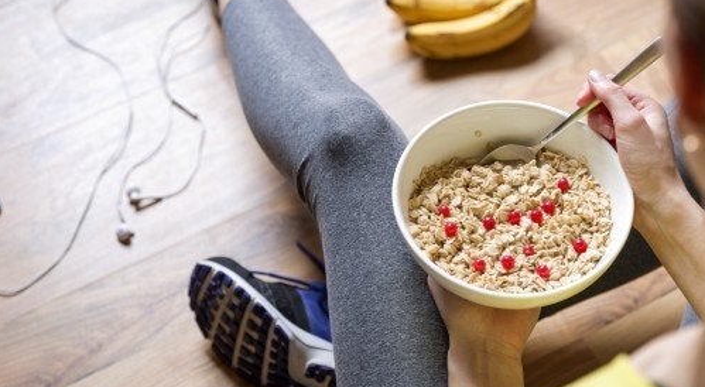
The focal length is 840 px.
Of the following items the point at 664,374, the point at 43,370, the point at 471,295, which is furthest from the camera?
the point at 43,370

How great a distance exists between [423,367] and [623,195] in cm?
28

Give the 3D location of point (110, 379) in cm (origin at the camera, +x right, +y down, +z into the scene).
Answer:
(-34, 26, 120)

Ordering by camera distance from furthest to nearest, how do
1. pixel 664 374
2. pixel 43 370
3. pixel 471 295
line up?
pixel 43 370
pixel 471 295
pixel 664 374

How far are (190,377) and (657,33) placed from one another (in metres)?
0.94

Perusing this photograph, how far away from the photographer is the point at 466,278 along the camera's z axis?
875mm

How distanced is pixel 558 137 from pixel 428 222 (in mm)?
185

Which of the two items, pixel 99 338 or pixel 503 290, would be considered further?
pixel 99 338

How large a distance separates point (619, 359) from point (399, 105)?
880 mm

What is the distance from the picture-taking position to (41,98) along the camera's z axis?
1.41 m

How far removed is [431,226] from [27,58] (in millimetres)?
882

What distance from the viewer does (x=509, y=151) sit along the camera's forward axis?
969mm

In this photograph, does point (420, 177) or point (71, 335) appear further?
point (71, 335)

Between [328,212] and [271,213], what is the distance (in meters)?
0.35

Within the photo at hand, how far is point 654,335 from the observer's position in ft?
3.93

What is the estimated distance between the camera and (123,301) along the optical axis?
1249 mm

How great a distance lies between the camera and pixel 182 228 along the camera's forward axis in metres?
1.30

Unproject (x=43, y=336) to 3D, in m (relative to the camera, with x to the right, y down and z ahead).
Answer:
(-0.45, 0.21, 1.23)

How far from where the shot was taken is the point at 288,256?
128cm

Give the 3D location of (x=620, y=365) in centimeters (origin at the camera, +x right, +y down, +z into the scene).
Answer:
(17, 11, 53)

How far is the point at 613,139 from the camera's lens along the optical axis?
36.9 inches

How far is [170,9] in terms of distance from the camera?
1487 millimetres

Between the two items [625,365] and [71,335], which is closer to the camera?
[625,365]
